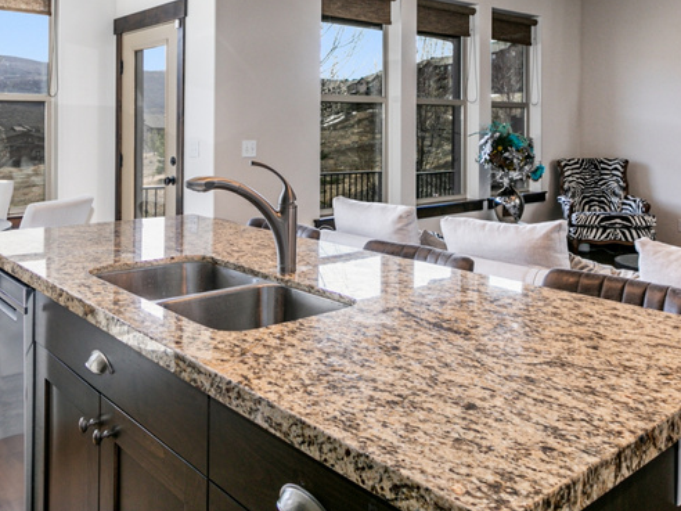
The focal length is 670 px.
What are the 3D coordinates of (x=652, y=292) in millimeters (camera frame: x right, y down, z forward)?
(848, 92, 1946)

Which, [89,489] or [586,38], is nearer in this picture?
[89,489]

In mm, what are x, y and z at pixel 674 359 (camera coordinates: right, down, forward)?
(527, 159, 1144)

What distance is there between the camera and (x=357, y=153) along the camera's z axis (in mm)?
5370

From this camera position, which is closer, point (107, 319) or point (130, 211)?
point (107, 319)

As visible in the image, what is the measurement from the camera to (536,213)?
22.8 feet

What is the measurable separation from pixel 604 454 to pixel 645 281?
1.56 metres

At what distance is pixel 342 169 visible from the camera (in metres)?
5.29

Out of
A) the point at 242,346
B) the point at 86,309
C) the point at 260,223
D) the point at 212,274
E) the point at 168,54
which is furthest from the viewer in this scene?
the point at 168,54

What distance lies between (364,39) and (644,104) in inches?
126

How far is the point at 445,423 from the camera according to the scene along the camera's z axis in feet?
2.84

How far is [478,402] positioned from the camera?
94cm

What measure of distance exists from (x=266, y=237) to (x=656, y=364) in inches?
56.6

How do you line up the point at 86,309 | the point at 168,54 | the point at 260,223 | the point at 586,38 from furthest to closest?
the point at 586,38 → the point at 168,54 → the point at 260,223 → the point at 86,309

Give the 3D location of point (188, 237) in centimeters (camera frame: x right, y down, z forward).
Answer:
(-53, -7, 227)

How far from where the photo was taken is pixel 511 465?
2.51 ft

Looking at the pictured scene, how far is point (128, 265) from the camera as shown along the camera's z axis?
1.83 metres

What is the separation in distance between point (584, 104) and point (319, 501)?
7.13 m

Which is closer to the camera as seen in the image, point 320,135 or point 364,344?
point 364,344

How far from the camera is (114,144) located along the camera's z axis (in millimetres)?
5117

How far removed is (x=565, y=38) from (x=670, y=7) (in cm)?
96

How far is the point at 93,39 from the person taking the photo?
4928 mm

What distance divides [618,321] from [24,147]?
4.59 m
